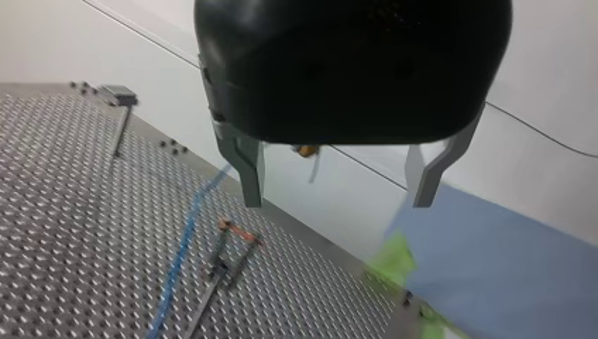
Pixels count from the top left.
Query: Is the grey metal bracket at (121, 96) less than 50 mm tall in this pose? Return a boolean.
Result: False
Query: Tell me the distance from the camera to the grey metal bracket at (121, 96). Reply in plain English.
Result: Roughly 628 mm from the viewpoint.
